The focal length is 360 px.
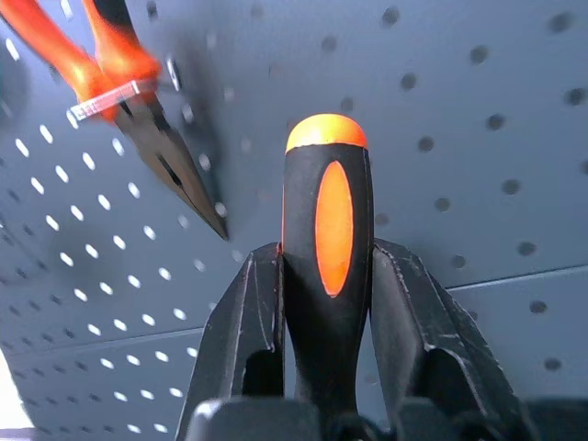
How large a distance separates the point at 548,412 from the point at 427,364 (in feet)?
0.058

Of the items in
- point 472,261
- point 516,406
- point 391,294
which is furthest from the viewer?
point 472,261

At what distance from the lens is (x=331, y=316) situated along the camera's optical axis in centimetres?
8.4

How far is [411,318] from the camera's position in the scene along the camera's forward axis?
0.220 feet

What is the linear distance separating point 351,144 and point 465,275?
0.132 m

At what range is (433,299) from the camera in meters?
0.070

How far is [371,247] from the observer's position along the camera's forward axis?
0.292 feet

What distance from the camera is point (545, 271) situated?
0.573 feet

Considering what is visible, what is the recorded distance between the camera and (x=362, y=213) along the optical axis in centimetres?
8.8

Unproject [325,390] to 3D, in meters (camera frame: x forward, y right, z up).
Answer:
(0.086, 0.007, -0.040)

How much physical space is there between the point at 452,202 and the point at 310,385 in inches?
5.05

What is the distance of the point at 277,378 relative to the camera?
0.066 m

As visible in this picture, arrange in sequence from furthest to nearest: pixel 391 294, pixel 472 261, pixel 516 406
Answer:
1. pixel 472 261
2. pixel 391 294
3. pixel 516 406

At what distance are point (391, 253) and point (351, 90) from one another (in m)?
0.123

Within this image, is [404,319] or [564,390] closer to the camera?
[404,319]

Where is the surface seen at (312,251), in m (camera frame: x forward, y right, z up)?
(0.085, 0.004, -0.007)

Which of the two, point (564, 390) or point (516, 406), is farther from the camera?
point (564, 390)

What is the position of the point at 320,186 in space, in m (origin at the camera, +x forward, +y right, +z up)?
(0.086, 0.006, 0.009)

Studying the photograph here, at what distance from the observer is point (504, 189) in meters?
0.170

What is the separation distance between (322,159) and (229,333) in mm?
45

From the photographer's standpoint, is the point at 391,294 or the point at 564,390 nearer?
the point at 391,294

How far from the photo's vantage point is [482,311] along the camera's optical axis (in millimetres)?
189
